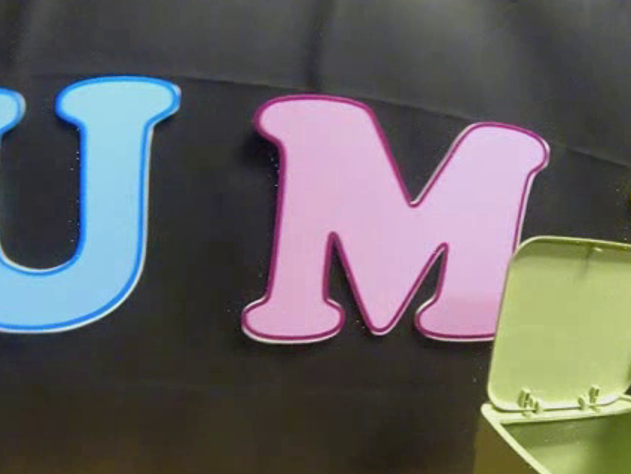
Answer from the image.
Camera-to-spot at <369, 172> range? Answer in mm. Digits only. 515
For the spot at <176, 178> and the spot at <396, 312>, which is farther from the camera? spot at <396, 312>
the depth at the spot at <371, 316>? Answer in mm. Digits only. 542
